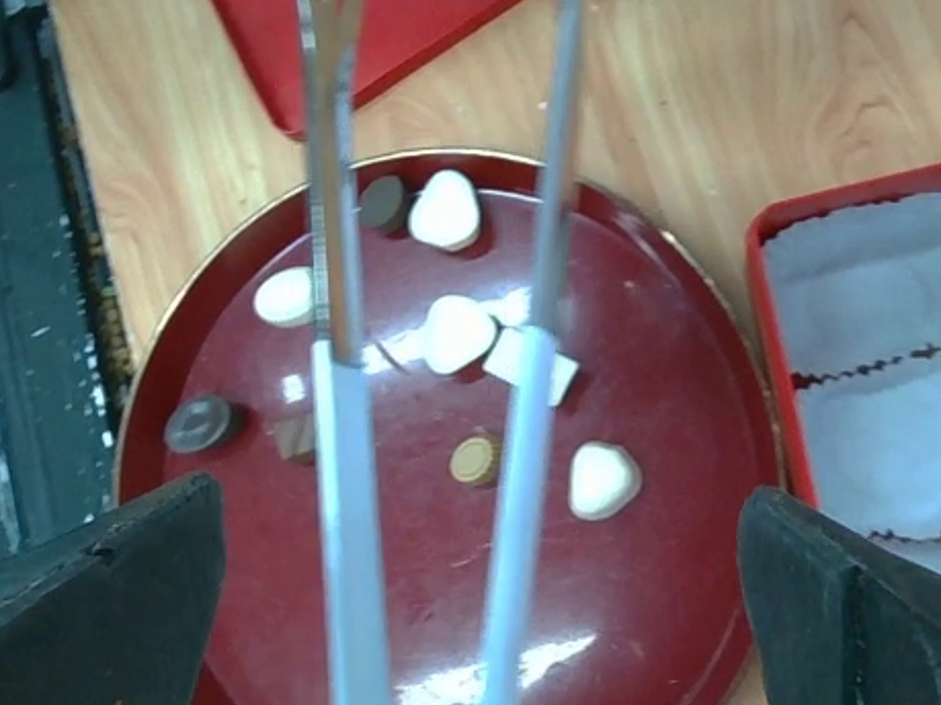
Input: from the fingertips, is the round dark red plate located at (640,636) under 15 centimeters away
Output: No.
